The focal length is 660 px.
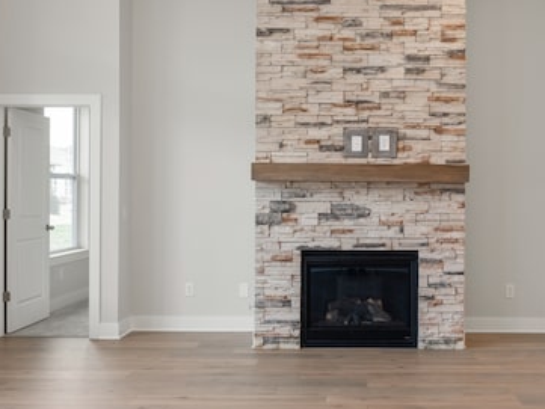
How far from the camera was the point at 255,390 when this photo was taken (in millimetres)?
4157

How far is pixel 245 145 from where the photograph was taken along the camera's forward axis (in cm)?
589

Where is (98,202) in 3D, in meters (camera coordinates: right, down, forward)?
(-1.44, -0.01, 5.76)

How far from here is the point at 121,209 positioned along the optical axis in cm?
583

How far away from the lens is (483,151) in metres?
5.66

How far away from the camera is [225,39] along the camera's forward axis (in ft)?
19.4

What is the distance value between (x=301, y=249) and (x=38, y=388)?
208cm

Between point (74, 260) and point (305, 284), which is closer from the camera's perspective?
point (305, 284)

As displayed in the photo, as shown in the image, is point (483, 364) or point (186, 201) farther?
point (186, 201)

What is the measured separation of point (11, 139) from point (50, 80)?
0.63m

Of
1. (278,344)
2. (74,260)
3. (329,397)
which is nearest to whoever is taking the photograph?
(329,397)

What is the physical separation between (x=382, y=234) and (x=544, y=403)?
1.91m

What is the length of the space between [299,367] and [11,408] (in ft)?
5.94

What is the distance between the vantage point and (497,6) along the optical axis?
564cm

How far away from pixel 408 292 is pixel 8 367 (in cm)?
297

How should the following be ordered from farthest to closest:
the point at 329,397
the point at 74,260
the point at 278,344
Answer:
1. the point at 74,260
2. the point at 278,344
3. the point at 329,397

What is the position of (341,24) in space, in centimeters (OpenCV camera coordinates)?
(56, -144, 525)

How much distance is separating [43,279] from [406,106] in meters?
3.91

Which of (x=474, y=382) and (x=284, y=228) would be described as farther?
(x=284, y=228)

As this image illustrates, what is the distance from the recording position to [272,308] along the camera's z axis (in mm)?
5321

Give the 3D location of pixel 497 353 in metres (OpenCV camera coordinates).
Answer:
(1.72, 1.15, 4.90)

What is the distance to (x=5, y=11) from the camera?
19.3 feet

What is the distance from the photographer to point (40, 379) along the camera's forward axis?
4.56m
